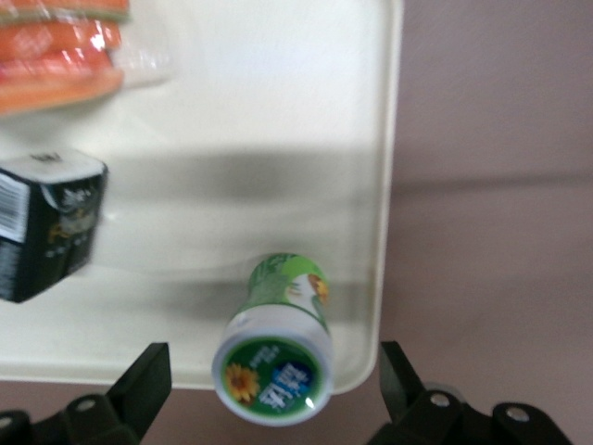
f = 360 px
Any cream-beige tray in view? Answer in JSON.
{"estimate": true}
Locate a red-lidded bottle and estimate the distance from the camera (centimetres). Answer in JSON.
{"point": null, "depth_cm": null}
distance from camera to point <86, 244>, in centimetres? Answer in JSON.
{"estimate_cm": 22.4}
